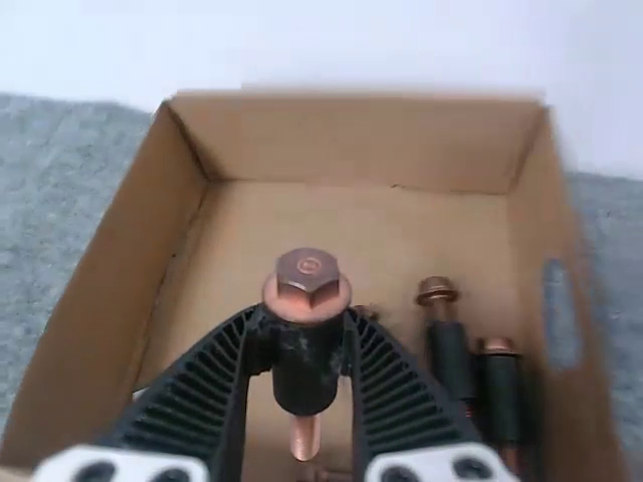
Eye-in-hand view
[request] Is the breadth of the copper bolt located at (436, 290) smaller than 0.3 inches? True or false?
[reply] False.
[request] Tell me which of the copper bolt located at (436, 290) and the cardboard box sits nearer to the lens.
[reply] The copper bolt.
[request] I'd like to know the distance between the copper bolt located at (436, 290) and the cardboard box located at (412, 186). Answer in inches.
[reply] 2.9 inches.
